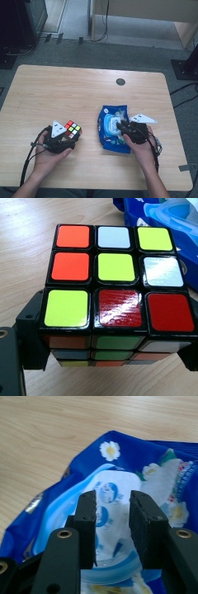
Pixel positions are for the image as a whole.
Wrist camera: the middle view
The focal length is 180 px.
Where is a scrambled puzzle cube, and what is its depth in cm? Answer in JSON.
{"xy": [113, 293], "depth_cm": 7.2}
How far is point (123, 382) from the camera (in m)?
0.13
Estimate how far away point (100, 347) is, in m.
0.08
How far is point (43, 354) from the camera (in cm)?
7.9
